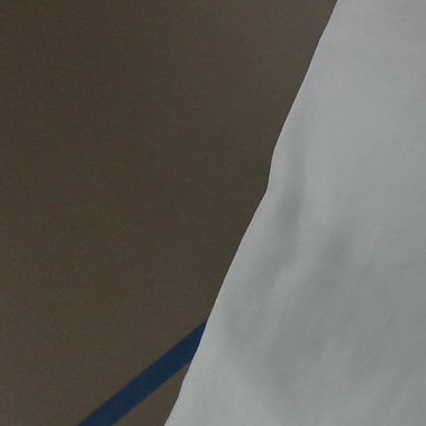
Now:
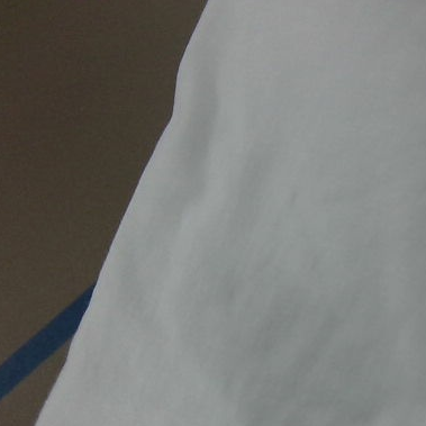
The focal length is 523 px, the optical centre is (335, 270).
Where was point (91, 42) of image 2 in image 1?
[197, 124]
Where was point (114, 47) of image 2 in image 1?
[217, 129]
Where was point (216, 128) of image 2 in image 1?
[305, 203]
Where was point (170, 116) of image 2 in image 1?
[266, 190]
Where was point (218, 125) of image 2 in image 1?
[307, 200]
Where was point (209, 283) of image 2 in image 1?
[301, 335]
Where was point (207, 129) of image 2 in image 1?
[298, 203]
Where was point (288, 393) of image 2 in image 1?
out of view
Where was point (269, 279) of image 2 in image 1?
[351, 333]
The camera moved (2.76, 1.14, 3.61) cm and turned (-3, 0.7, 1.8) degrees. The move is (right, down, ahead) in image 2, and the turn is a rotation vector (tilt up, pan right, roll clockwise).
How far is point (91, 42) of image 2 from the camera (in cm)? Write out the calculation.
In image 1: (197, 124)
Lens distortion: small
With the camera's turn undone = (197, 124) rotated by (3, -0.7, -1.8) degrees = (183, 98)
Shift in x = 183 - 91 = 92 px
Pixels from centre = 183 - 335 = -152 px
Depth = (focal length × move right - pixels from centre × move ahead) / shift = (523 × 2.76 - (-152) × 3.61) / 92 = (1443.48 - (-548.72)) / 92 = 1992.2 / 92 = 21.7 cm
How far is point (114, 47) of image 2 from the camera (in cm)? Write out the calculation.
In image 1: (217, 129)
Lens distortion: small
With the camera's turn undone = (217, 129) rotated by (3, -0.7, -1.8) degrees = (203, 103)
Shift in x = 203 - 114 = 89 px
Pixels from centre = 203 - 335 = -132 px
Depth = (focal length × move right - pixels from centre × move ahead) / shift = (523 × 2.76 - (-132) × 3.61) / 89 = (1443.48 - (-476.52)) / 89 = 1920 / 89 = 21.6 cm
